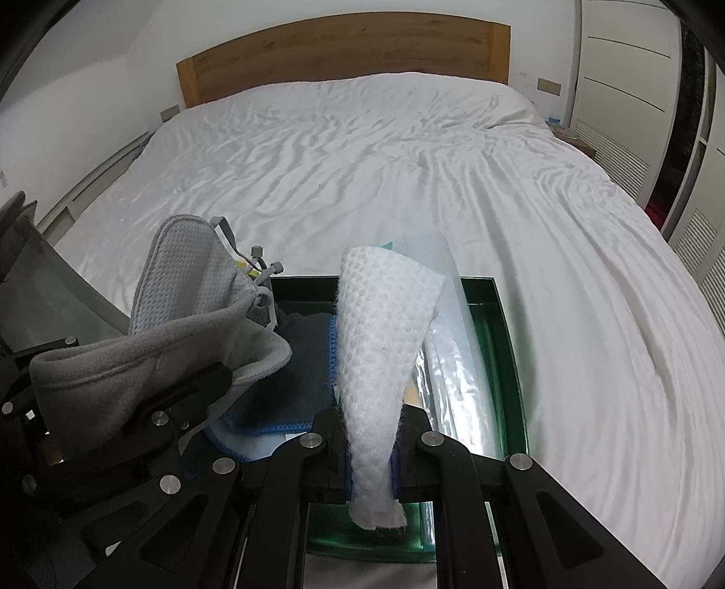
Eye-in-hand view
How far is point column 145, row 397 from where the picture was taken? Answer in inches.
about 3.2 inches

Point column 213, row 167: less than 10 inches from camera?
no

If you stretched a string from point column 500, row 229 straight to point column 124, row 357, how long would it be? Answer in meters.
about 0.385 meters

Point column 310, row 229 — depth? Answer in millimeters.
about 358 millimeters

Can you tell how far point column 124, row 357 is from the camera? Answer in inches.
about 2.7 inches

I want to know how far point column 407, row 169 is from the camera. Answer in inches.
about 18.2 inches

